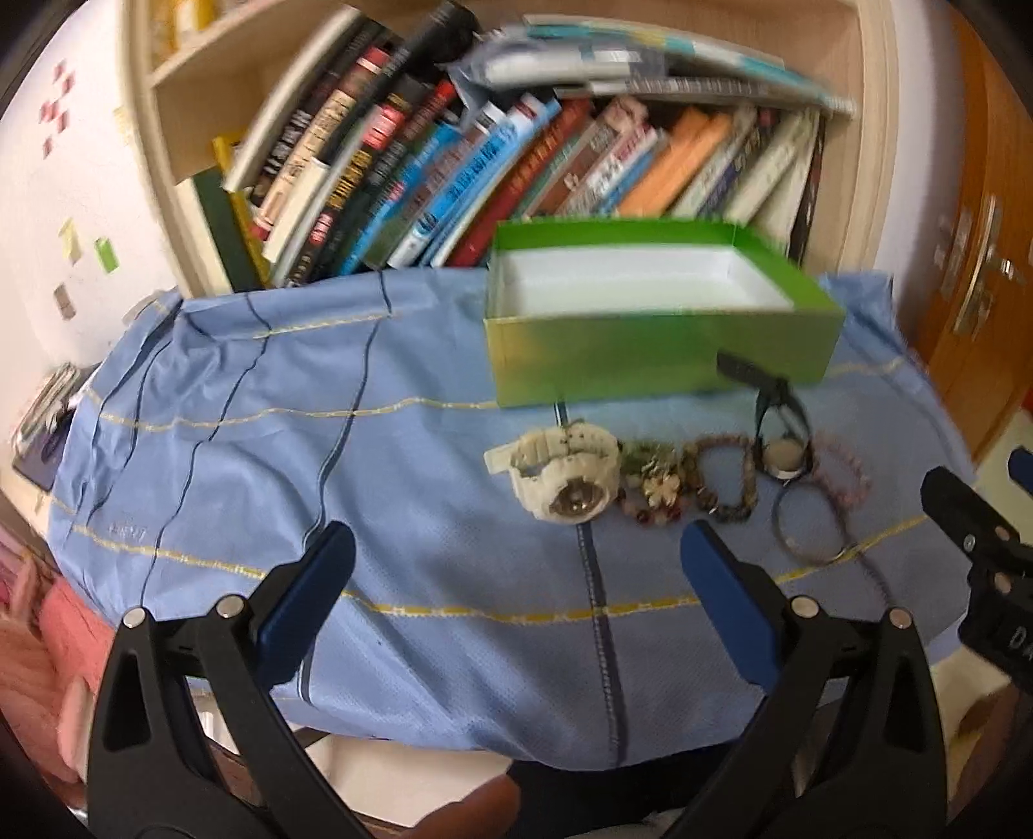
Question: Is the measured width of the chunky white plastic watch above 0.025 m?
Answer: yes

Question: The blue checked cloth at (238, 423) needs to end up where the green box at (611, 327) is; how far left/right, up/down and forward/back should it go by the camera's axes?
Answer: 0.321 m right, then 0.064 m up, then 0.072 m back

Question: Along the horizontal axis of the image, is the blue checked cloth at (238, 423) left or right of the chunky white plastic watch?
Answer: left

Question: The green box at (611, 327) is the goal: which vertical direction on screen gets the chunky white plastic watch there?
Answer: up

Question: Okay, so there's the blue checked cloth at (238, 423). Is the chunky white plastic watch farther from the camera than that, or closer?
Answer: closer

